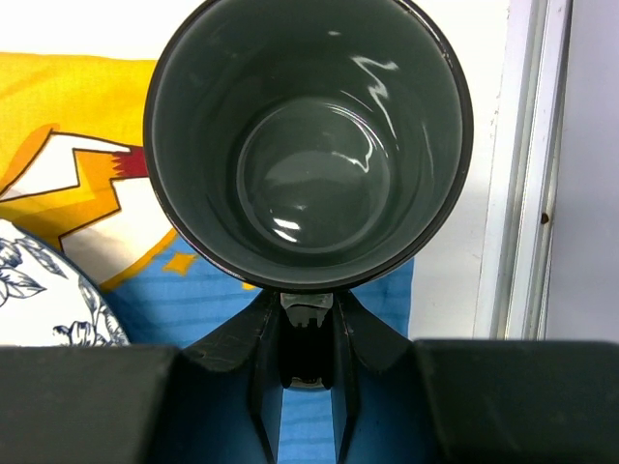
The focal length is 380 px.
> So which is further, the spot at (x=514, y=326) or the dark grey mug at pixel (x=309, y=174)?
The spot at (x=514, y=326)
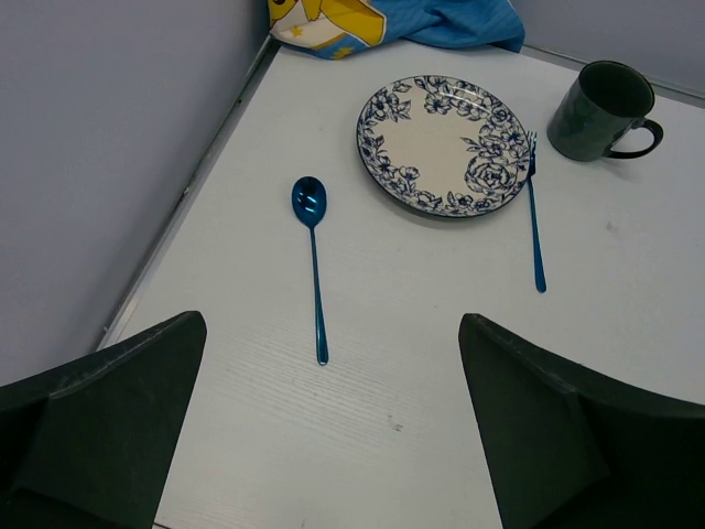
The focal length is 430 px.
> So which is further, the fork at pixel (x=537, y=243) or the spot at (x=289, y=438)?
The fork at pixel (x=537, y=243)
